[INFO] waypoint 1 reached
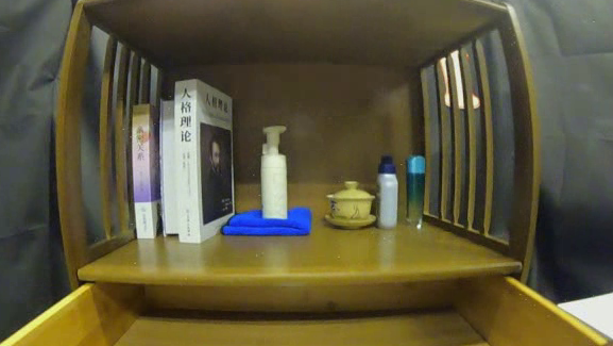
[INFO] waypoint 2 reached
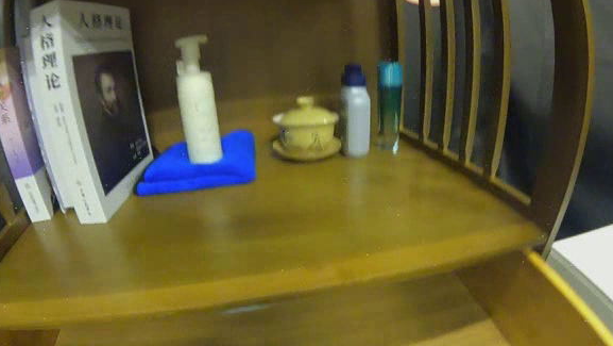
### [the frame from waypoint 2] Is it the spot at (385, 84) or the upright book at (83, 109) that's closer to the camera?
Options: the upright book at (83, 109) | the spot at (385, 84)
the upright book at (83, 109)

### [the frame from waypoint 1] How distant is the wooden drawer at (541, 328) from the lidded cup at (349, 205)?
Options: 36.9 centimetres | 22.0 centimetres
36.9 centimetres

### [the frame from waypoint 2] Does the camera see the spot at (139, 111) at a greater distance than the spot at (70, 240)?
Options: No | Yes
Yes

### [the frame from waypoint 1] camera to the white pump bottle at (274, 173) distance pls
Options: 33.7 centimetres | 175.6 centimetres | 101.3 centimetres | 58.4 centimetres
58.4 centimetres

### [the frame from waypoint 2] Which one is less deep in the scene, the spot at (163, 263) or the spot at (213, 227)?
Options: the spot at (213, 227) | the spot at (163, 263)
the spot at (163, 263)

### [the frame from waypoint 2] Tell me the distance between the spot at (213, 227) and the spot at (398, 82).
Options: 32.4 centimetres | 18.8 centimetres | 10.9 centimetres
32.4 centimetres

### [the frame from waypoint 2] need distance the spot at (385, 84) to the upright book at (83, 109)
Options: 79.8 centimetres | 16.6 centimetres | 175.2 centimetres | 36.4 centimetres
36.4 centimetres

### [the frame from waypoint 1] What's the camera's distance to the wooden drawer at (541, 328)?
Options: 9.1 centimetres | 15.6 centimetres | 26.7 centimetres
26.7 centimetres

